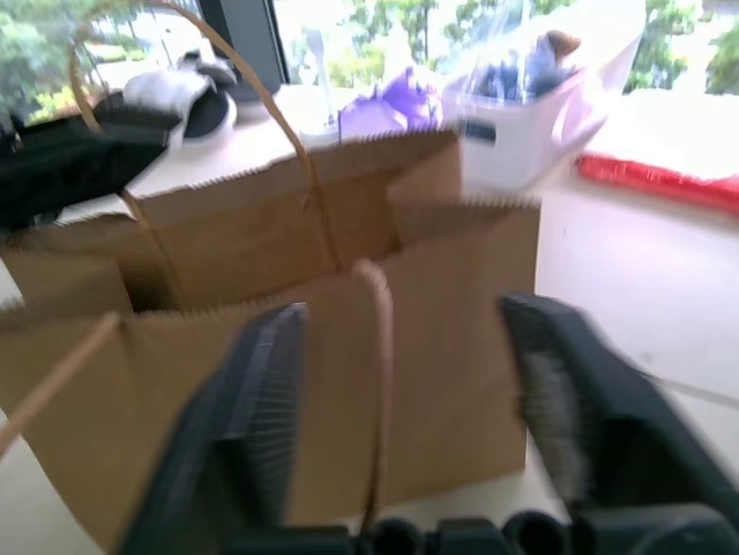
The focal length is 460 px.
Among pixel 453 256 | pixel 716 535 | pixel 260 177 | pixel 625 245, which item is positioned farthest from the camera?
pixel 625 245

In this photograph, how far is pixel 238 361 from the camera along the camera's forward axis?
7.4 centimetres

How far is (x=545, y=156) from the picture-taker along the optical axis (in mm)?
428

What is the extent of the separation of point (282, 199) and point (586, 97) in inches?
13.65

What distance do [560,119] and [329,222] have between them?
279 millimetres

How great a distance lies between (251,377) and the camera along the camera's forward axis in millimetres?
71

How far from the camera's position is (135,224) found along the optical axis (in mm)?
235

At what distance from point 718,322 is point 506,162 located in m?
0.207

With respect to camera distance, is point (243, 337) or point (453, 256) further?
point (453, 256)

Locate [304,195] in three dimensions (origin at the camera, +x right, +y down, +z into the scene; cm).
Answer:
(-3.3, -4.5, 25.2)

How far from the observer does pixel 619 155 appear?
397mm

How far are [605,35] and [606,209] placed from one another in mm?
208

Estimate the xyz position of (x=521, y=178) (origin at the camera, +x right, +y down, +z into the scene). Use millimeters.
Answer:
(147, -92, 424)

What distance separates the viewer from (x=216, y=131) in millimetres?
604

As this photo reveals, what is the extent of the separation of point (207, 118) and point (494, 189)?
0.403 meters

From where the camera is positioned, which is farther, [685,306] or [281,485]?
[685,306]

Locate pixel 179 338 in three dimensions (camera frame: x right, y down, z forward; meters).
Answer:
(-0.056, 0.018, 0.138)

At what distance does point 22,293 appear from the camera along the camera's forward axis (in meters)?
0.177

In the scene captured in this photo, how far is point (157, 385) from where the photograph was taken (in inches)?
5.70

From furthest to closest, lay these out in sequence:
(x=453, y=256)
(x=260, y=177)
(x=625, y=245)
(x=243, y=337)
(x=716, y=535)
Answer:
(x=625, y=245)
(x=260, y=177)
(x=453, y=256)
(x=243, y=337)
(x=716, y=535)

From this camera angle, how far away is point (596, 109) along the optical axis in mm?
464

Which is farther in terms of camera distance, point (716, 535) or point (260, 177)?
point (260, 177)
